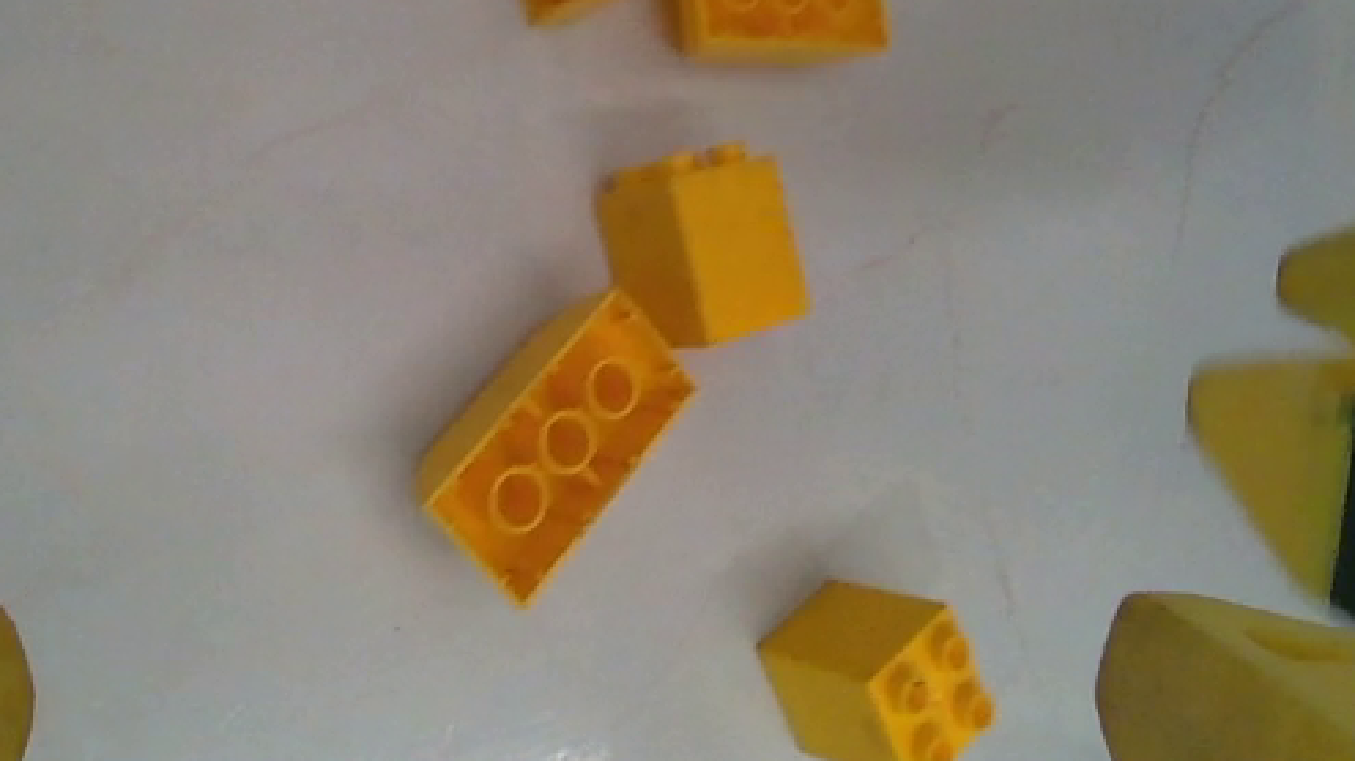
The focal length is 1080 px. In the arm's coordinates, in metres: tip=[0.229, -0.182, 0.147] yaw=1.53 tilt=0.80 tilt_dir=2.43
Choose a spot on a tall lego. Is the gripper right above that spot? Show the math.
Tall lego: pixel (880, 691)
Going straight down, the gripper lands at: (190, 526)
Gap right in the picture ≈ 0.143 m
Gap up in the picture ≈ -0.042 m
Picture right, in the arm's axes = (cos(yaw), sin(yaw)) = (cos(1.53), sin(1.53)) = (0.041, 0.999)
Picture up, in the arm's axes = (-sin(yaw), cos(yaw)) = (-0.999, 0.041)
Move = gap right · picture right + gap up · picture up = 0.143 · (0.041, 0.999) + (-0.042) · (-0.999, 0.041) = (0.048, 0.141) m
Goal = tip + move = (0.229, -0.182) + (0.048, 0.141) = (0.277, -0.041) m
Length of the move = √(0.048² + 0.141²) = 0.149 m
Lined up (within 0.02 m)? 0.149 ≥ 0.02, so no
